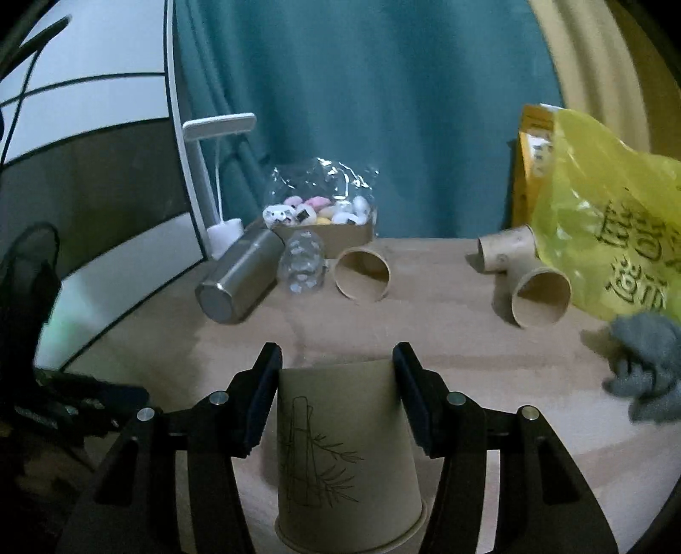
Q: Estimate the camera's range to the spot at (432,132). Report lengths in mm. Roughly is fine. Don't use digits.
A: Four hundred twenty millimetres.
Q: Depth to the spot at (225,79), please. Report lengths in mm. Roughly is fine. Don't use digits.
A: Four hundred thirty-five millimetres.
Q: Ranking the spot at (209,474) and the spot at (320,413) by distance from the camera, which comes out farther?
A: The spot at (320,413).
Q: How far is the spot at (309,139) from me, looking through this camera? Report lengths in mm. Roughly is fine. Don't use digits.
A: Four hundred eighty-six millimetres.
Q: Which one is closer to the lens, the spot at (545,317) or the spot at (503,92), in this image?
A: The spot at (545,317).
